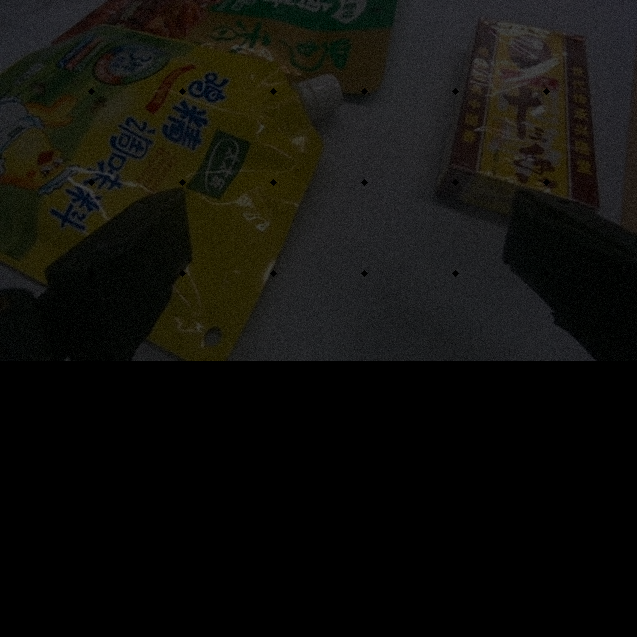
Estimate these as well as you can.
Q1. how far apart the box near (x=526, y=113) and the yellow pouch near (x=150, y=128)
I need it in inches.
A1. 7.2 in

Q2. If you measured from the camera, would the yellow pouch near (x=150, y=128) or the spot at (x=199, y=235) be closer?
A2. the spot at (x=199, y=235)

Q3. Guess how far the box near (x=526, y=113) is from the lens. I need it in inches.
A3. 6.1 in

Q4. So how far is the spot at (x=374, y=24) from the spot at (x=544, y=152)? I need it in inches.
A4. 5.3 in

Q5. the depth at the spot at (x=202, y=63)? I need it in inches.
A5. 7.3 in

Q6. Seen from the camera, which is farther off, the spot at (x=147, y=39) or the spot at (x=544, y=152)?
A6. the spot at (x=147, y=39)

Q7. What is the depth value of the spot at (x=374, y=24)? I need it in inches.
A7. 8.6 in

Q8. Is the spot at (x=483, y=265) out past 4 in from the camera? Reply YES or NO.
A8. YES

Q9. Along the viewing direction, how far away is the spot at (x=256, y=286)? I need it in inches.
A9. 5.2 in

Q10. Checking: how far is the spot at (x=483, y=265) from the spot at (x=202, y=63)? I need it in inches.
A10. 7.0 in

